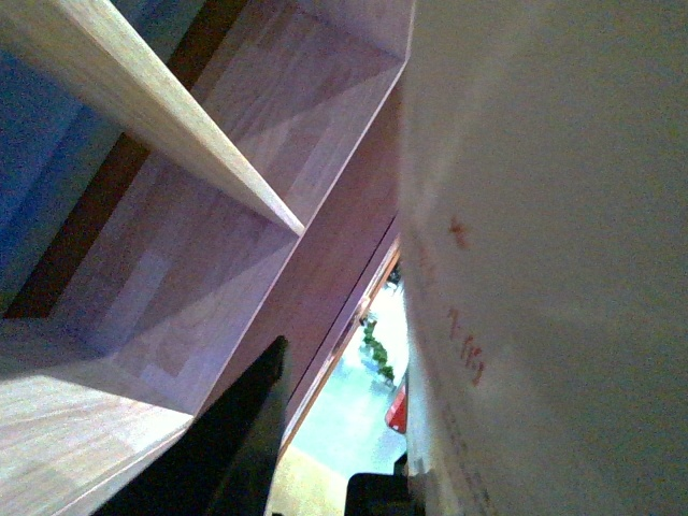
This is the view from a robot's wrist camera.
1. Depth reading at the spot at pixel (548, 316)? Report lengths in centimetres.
About 6.5 cm.
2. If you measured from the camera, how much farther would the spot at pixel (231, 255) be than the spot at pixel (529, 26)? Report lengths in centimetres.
The spot at pixel (231, 255) is farther by 59.0 cm.
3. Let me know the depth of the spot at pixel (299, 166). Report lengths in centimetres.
65.0 cm or so.
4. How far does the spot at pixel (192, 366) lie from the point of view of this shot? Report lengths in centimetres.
About 64.5 cm from the camera.
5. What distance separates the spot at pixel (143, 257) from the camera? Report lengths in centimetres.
About 66.4 cm.
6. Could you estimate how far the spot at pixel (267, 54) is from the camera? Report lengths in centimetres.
Looks like 67.2 cm.
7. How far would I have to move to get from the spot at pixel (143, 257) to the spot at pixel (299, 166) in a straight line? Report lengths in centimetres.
~28.1 cm
